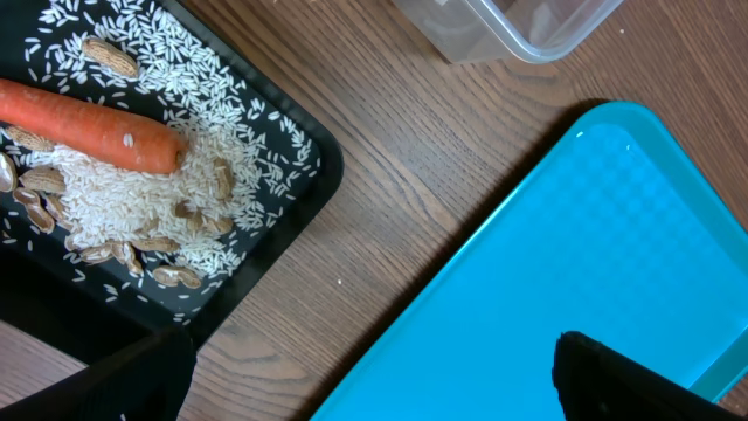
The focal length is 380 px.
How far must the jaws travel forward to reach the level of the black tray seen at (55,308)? 0.103 meters
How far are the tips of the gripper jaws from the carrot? 0.196 meters
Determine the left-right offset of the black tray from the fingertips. 0.188 meters to the left
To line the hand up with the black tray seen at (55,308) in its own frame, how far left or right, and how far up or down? 0.188 meters to the left; 0.077 meters down
